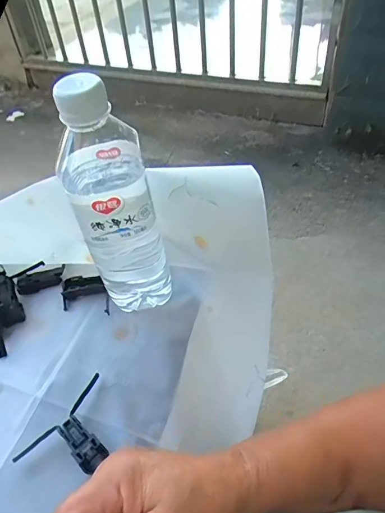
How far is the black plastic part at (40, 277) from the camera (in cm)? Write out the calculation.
Endpoints: (16, 285), (63, 273)
Physical span ≈ 5.0 cm
Span in pixels = sqrt((63 - 16)^2 + (285 - 273)^2) = 49 px
Focal length ≈ 410 px
Depth = focal length * physical span / span in pixels = 410 * 5.0 / 49 = 41.8 cm
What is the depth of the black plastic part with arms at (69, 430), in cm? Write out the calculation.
Endpoints: (99, 374), (13, 462)
Physical span ≈ 9.5 cm
Span in pixels = sqrt((99 - 13)^2 + (462 - 374)^2) = 123 px
Depth = focal length * physical span / span in pixels = 410 * 9.5 / 123 = 31.7 cm
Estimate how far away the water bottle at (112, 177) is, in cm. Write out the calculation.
Endpoints: (78, 72), (134, 310)
Physical span ≈ 19.9 cm
Span in pixels = sqrt((134 - 78)^2 + (310 - 72)^2) = 244 px
Depth = focal length * physical span / span in pixels = 410 * 19.9 / 244 = 33.4 cm
